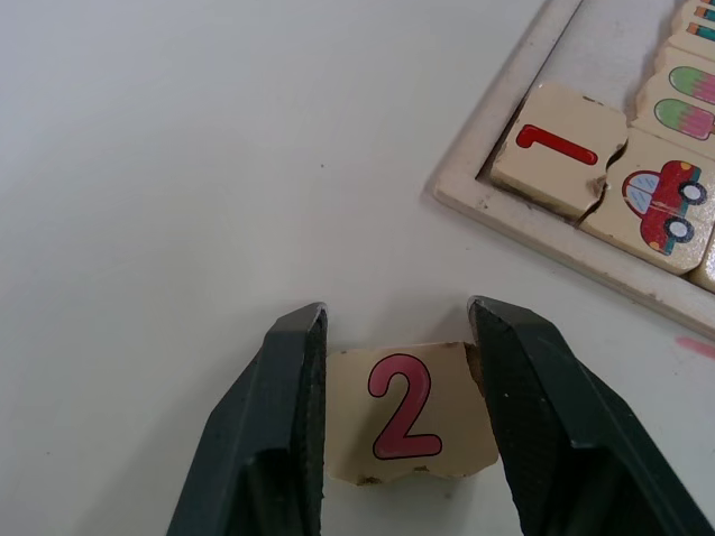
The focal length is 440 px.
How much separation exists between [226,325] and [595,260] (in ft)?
0.290

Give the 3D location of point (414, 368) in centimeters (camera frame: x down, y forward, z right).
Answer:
(2.2, 9.6, 1.2)

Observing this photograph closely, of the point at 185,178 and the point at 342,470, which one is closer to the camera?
the point at 342,470

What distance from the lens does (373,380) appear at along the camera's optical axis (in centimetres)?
9.6

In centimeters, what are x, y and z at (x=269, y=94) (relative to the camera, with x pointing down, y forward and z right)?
(-5.0, 12.8, -2.5)

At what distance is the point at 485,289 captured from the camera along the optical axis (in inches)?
4.12

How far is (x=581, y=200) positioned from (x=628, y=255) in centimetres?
1.7

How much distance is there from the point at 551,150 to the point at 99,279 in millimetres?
117

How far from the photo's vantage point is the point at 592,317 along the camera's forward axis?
10.2 centimetres

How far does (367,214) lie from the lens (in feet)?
0.369

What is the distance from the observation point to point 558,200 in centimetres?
10.8

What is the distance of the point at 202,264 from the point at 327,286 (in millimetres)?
31

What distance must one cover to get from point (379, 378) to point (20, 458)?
0.077m

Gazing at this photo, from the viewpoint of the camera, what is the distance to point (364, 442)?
91 millimetres

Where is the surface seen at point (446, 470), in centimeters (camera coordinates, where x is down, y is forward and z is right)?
(4.1, 8.8, 1.8)

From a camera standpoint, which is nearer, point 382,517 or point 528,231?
point 382,517

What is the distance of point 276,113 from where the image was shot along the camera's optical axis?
0.125 meters

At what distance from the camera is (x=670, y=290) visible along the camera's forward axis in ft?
0.332

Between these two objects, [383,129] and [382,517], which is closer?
[382,517]

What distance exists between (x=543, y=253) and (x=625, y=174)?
1.20 inches

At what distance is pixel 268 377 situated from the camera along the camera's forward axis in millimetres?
67
